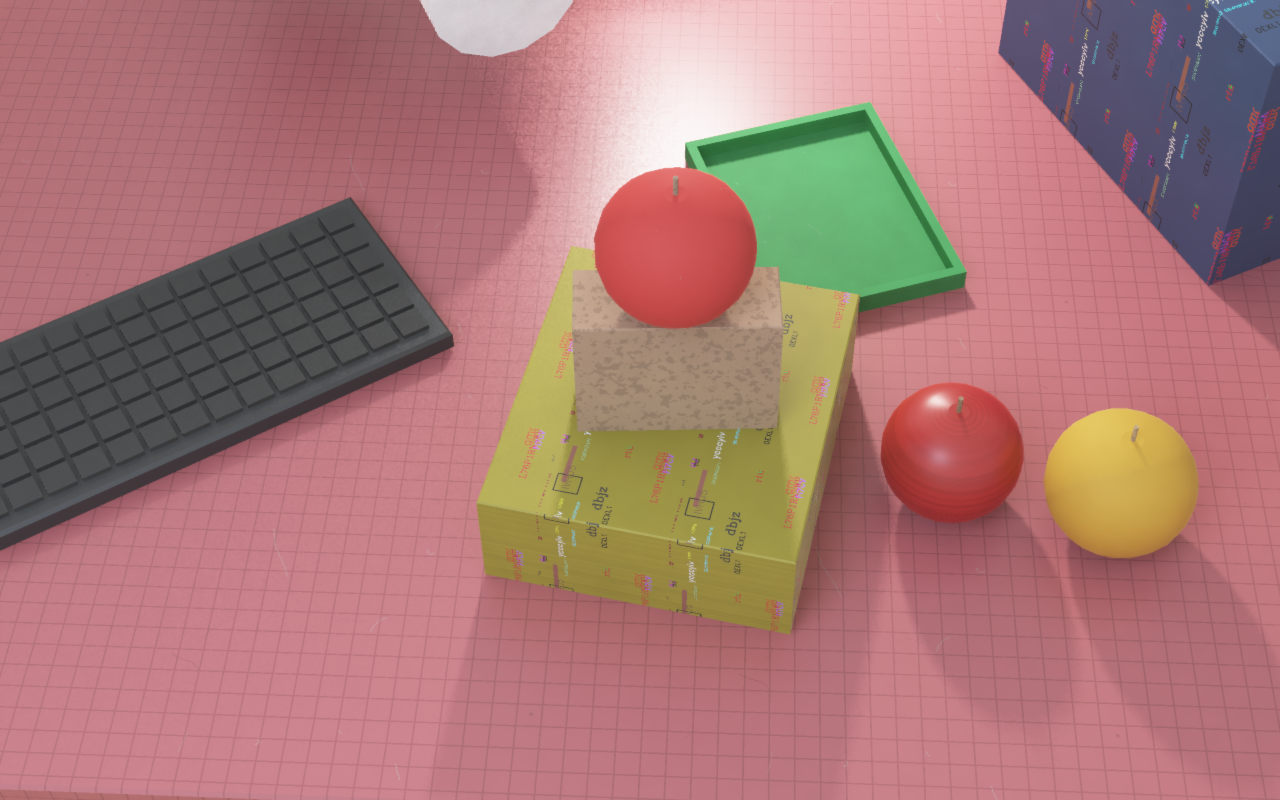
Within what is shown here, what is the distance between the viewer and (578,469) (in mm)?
998

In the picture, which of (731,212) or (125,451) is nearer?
(731,212)

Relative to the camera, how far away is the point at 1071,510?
3.286ft

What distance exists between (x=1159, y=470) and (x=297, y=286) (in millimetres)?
488

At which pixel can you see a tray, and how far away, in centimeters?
(835,206), 119.9 centimeters

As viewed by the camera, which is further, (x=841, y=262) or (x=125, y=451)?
(x=841, y=262)

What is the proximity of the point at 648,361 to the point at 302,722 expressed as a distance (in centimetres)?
24.5

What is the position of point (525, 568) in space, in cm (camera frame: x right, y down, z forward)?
(-5.8, 8.6, 102.0)

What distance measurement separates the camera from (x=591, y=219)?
3.931 feet

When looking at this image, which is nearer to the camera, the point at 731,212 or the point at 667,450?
the point at 731,212

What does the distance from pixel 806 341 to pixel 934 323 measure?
0.12 m

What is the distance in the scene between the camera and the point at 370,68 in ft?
4.23

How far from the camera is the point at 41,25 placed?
4.328 feet

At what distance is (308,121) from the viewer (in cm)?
125.7

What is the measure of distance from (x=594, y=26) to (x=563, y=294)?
0.30 m

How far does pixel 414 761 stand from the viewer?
0.96 m

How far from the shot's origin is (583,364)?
97.2cm

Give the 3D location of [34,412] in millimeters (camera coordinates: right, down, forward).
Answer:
(-329, 7, 1085)
